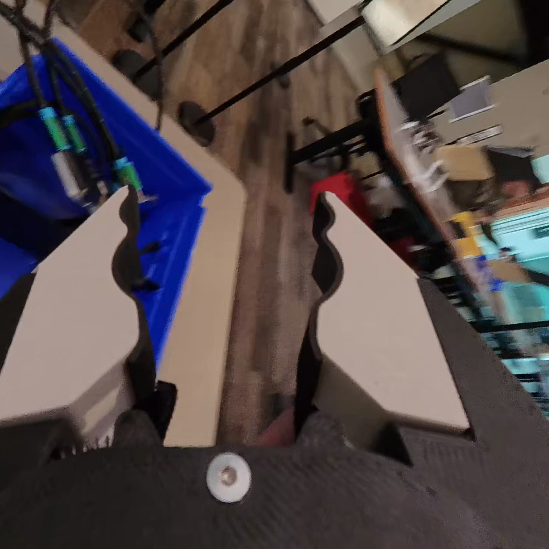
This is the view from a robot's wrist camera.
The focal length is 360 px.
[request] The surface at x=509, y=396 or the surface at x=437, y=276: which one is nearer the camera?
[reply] The surface at x=509, y=396.
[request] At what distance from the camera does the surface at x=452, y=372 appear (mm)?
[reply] Approx. 76 millimetres.
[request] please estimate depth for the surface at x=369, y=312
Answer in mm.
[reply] Approx. 85 millimetres.
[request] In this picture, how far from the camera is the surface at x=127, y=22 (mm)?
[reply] Approx. 1489 millimetres.
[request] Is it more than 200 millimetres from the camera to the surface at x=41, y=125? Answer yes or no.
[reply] Yes.
